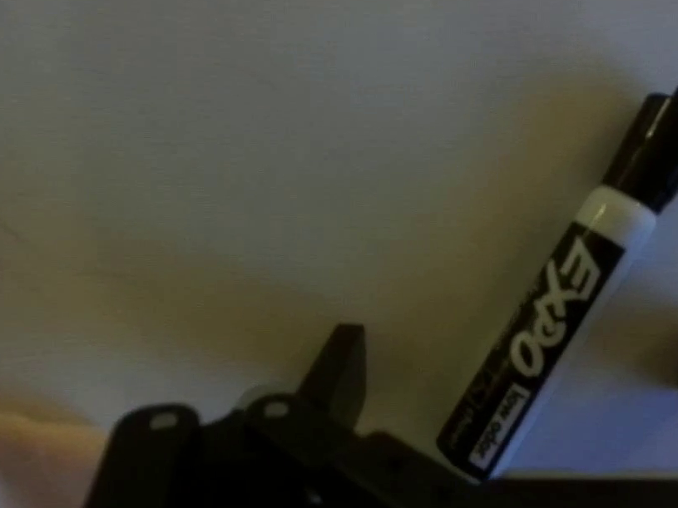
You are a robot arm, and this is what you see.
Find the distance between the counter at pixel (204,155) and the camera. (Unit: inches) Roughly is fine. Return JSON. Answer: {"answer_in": 6}
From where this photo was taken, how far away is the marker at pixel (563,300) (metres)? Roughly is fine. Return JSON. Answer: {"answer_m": 0.14}
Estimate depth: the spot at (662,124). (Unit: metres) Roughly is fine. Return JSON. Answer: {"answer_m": 0.13}
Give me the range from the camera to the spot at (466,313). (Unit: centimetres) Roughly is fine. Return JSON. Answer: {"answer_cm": 15}
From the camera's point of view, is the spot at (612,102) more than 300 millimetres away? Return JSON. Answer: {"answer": false}
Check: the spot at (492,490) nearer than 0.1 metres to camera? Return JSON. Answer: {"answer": true}
